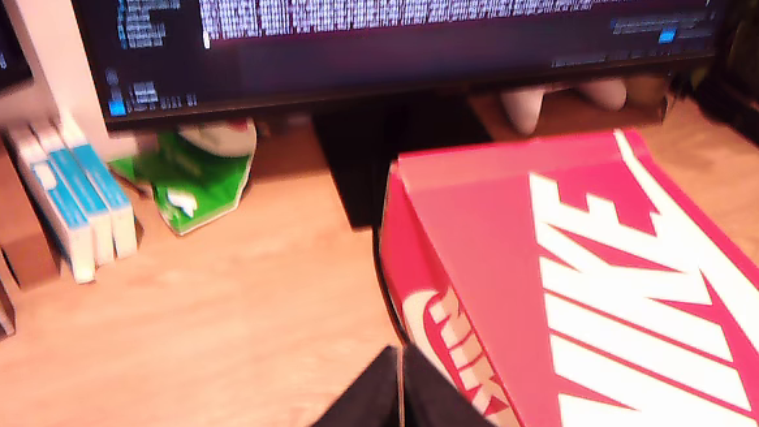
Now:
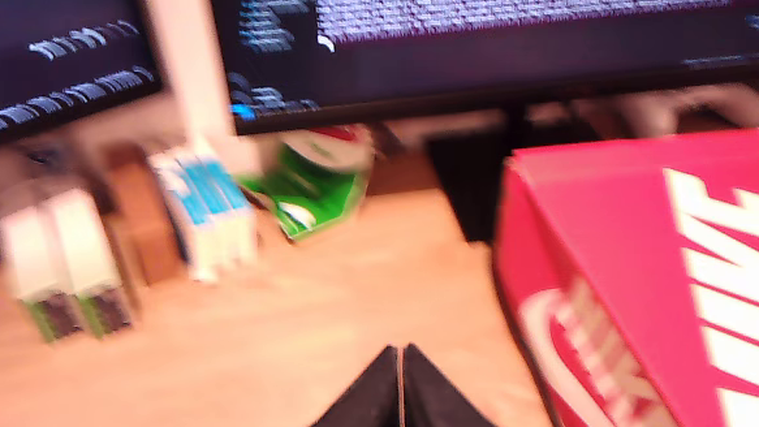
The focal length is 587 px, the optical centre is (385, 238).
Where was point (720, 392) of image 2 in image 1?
[560, 397]
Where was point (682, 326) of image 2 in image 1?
[533, 332]
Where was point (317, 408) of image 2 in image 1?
[208, 408]
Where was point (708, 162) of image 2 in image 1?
[566, 166]
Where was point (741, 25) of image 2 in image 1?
[602, 29]
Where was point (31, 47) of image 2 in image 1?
out of view
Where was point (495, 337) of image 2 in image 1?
[379, 326]
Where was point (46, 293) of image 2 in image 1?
out of view
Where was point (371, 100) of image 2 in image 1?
[253, 97]
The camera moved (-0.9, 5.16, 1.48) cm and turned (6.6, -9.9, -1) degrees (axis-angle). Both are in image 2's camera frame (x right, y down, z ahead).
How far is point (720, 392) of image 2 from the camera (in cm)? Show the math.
Same point in image 1: (560, 397)
Lens distortion: small
With the camera's turn undone = (560, 397) rotated by (-6.6, 9.9, 1) degrees = (684, 491)
Disparity in y = 491 − 392 = 99 px
Pixels from centre = 491 − 238 = 253 px
Depth = (focal length × move down − pixels from centre × move ahead) ÷ disparity = (587 × 5.16 − 253 × 1.48) ÷ 99 = (3028.92 − 374.44) ÷ 99 = 2654.48 ÷ 99 = 26.8 cm
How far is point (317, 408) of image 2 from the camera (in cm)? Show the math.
Same point in image 1: (208, 408)
Lens distortion: small
With the camera's turn undone = (208, 408) rotated by (-6.6, 9.9, 1) degrees = (306, 474)
Disparity in y = 474 − 408 = 66 px
Pixels from centre = 474 − 238 = 236 px
Depth = (focal length × move down − pixels from centre × move ahead) ÷ disparity = (587 × 5.16 − 236 × 1.48) ÷ 66 = (3028.92 − 349.28) ÷ 66 = 2679.64 ÷ 66 = 40.6 cm
